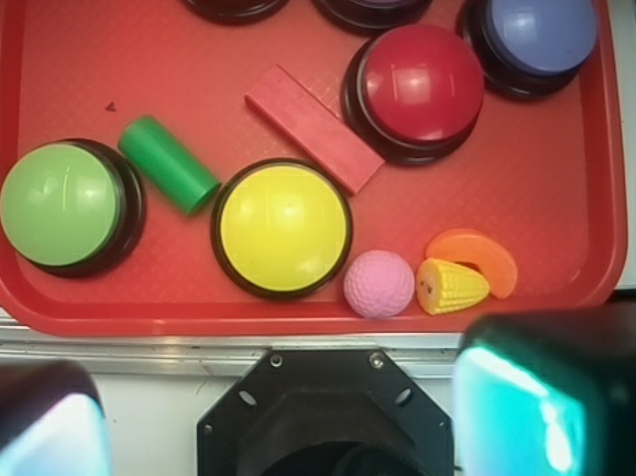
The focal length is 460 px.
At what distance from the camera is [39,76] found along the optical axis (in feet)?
0.882

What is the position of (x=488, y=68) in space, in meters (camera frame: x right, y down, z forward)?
(0.107, -0.107, 0.286)

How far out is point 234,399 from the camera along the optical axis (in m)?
0.265

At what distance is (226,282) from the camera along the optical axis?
0.278 m

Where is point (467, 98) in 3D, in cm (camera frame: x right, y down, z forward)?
(8.7, -8.1, 26.6)

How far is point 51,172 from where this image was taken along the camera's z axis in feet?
0.786

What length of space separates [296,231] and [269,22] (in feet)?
0.461

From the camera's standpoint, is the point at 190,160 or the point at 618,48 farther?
the point at 618,48

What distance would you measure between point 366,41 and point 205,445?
0.269m

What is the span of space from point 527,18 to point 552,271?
0.158 m

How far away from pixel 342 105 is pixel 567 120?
152mm

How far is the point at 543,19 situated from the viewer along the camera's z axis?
27.1 cm

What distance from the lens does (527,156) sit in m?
0.299

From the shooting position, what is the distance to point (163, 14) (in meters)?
0.278

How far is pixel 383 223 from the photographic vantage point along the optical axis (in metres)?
0.288

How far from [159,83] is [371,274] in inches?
6.95

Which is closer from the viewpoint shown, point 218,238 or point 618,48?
point 218,238

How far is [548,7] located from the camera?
27.2cm

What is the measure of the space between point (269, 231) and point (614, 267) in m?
0.221

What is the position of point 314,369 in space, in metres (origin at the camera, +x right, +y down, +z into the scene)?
(-0.002, 0.077, 0.269)
